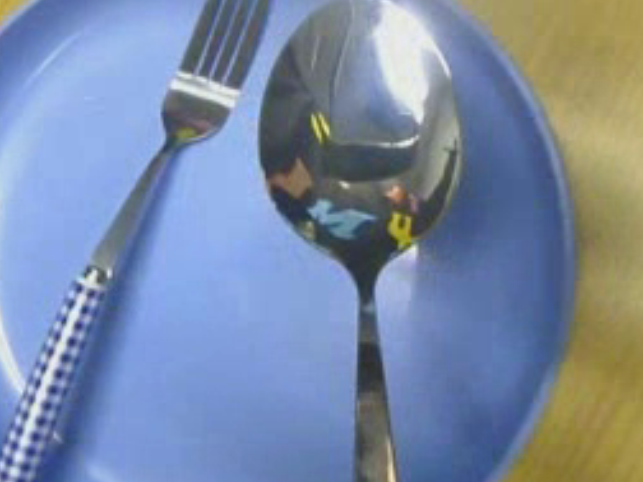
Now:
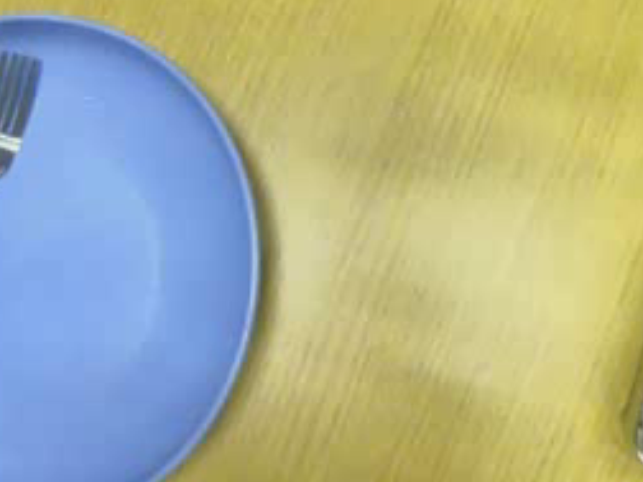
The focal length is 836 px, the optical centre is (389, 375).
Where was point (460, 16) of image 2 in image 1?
out of view
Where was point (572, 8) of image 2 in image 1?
out of view
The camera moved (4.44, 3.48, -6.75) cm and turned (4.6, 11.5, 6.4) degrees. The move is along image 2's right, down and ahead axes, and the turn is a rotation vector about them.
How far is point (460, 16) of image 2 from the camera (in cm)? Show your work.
In image 1: out of view, so can't triangulate
Estimated depth: about 29.4 cm
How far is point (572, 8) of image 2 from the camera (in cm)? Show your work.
In image 1: out of view, so can't triangulate
Estimated depth: about 29.4 cm
